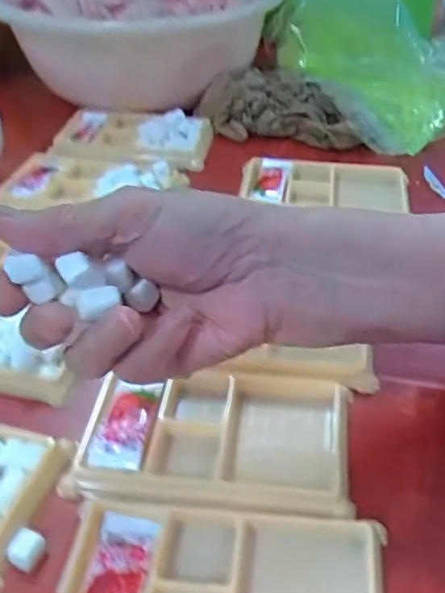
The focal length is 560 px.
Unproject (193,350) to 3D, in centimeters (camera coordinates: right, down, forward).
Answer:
(-1.2, 2.3, 24.2)

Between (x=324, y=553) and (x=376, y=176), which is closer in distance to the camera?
(x=324, y=553)

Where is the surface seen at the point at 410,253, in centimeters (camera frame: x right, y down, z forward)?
(8.4, -1.9, 24.7)

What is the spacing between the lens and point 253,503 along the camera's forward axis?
25.6 centimetres

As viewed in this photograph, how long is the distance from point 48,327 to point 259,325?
0.083 m

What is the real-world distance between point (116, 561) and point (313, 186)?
321 millimetres

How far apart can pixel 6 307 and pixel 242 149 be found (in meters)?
0.341

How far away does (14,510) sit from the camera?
0.259 metres

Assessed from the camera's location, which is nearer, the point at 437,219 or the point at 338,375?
the point at 437,219

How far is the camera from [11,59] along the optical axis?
1.891 ft

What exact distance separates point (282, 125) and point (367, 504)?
367 millimetres

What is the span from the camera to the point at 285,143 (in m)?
0.517

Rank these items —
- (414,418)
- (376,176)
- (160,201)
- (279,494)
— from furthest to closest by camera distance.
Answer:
1. (376,176)
2. (414,418)
3. (279,494)
4. (160,201)

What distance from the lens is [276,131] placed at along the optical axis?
52.8cm

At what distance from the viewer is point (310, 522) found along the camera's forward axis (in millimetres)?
245

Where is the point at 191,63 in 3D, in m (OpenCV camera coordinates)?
(-0.026, -0.205, 0.516)

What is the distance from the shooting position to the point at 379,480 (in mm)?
269

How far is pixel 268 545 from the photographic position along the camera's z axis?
0.794ft

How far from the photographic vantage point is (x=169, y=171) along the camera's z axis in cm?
46.4

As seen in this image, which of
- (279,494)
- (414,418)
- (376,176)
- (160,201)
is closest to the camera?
(160,201)

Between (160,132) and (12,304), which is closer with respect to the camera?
(12,304)

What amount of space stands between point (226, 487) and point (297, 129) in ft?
1.200
